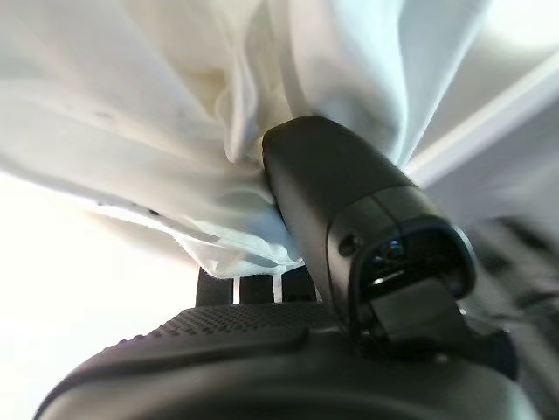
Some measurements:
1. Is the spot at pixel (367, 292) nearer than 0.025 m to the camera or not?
no
